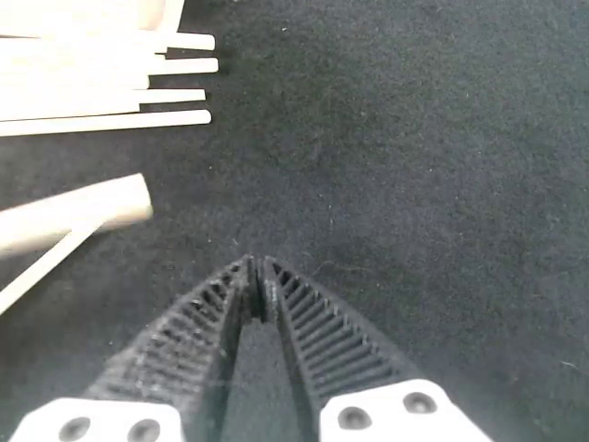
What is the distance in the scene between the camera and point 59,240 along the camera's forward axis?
16.5 centimetres

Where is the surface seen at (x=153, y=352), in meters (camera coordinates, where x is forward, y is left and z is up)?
(0.094, 0.031, -0.029)

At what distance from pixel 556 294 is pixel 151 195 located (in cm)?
17.2

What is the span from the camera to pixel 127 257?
16.6 cm

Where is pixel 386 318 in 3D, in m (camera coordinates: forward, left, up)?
(0.169, -0.037, -0.039)

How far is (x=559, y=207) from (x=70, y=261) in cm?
20.5

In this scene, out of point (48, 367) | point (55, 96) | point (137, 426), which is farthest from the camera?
point (55, 96)

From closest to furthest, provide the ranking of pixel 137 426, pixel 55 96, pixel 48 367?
pixel 137 426
pixel 48 367
pixel 55 96

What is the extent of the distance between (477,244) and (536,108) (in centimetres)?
7.5

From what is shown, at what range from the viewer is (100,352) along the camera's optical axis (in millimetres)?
156

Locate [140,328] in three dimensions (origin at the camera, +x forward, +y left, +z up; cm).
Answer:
(15.9, 5.8, -4.0)

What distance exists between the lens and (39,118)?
177 mm

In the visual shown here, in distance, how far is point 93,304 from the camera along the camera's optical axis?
0.526 ft

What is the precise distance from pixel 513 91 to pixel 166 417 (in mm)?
202

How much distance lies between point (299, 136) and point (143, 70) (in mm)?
74

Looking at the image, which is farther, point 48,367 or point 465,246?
point 465,246

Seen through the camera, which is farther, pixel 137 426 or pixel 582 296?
pixel 582 296

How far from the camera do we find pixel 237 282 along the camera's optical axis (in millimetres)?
122

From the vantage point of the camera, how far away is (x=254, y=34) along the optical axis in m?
0.20

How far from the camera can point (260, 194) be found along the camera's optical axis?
17.8 centimetres

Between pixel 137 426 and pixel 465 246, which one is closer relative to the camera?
pixel 137 426

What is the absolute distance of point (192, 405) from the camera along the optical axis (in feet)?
0.27

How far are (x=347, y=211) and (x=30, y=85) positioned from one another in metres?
0.14
